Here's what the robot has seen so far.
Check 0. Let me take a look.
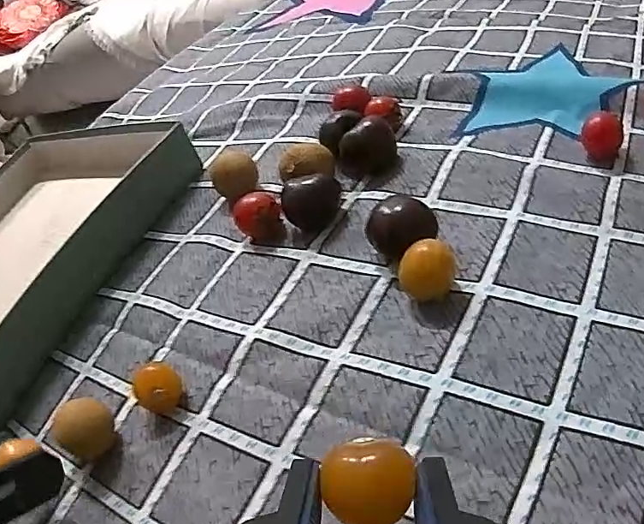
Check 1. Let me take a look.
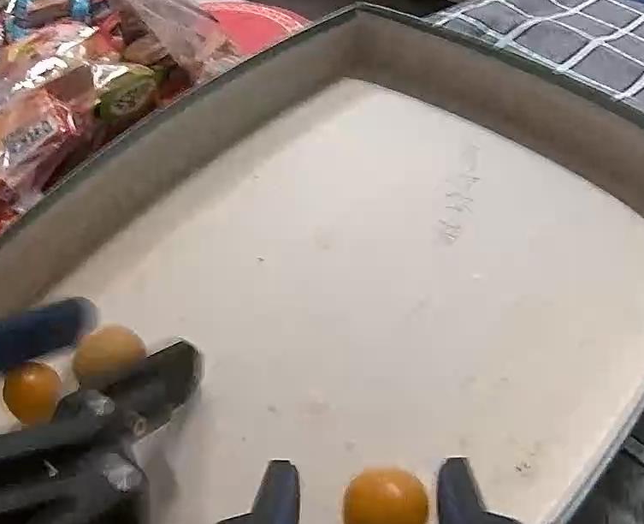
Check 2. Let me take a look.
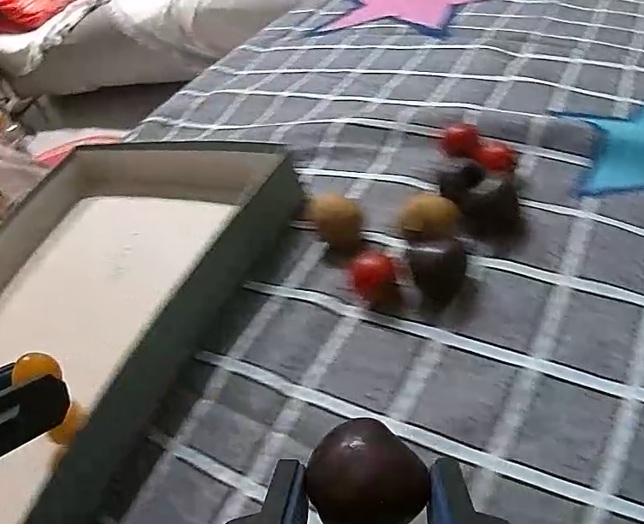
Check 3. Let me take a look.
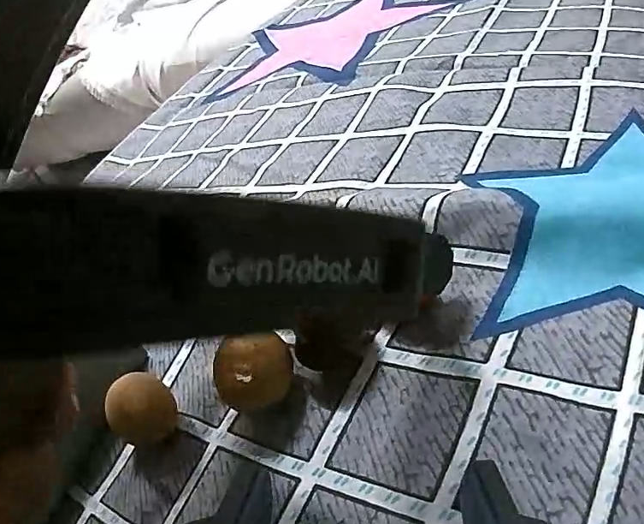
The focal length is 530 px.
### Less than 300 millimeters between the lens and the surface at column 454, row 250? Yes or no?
yes

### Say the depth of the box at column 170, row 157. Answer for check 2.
327 millimeters

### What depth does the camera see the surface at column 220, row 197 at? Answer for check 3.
67 millimeters

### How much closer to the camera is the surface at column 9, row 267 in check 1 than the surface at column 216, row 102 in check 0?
203 millimeters

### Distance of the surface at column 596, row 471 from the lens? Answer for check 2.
147 millimeters

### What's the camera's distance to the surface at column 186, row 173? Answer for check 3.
326 millimeters

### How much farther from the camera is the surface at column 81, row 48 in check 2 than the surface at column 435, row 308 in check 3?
1643 millimeters

